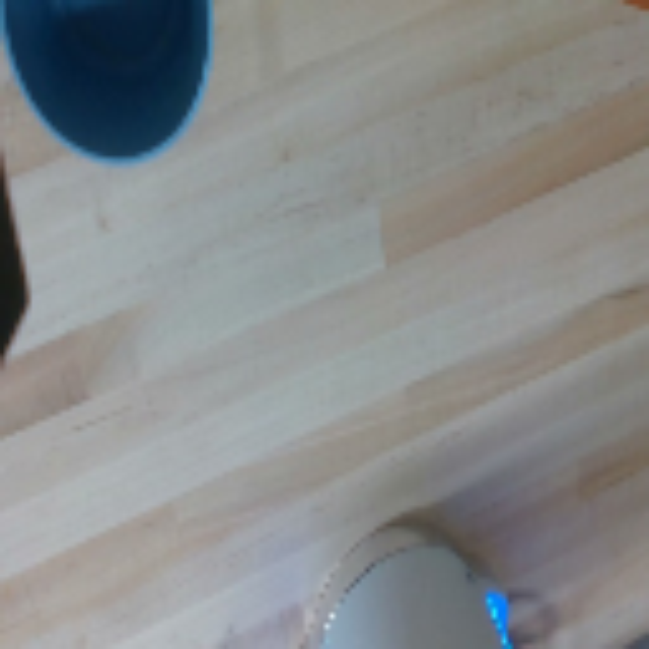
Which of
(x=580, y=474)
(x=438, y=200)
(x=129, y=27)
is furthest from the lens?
(x=580, y=474)

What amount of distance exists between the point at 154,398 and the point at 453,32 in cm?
24.8

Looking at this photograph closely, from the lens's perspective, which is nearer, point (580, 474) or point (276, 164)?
point (276, 164)

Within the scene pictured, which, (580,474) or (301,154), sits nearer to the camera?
(301,154)

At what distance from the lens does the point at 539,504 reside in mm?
517

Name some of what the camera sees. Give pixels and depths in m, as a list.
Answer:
- blue cup (114, 73): 0.320 m

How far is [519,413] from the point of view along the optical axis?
1.577 ft

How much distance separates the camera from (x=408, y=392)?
449 mm

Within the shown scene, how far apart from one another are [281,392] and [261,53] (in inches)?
6.49

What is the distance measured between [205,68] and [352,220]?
164 mm

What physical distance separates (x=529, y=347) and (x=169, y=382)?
10.15 inches

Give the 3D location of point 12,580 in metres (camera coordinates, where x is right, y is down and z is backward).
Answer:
(-0.205, 0.126, -0.414)

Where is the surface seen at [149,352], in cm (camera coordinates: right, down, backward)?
(-10.9, 1.4, -38.8)

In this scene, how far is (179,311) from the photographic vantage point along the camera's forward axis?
38.4cm

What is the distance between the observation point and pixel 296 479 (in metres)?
0.45

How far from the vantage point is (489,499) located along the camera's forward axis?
1.642 feet

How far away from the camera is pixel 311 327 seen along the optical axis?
412 mm

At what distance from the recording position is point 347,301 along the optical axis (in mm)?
413
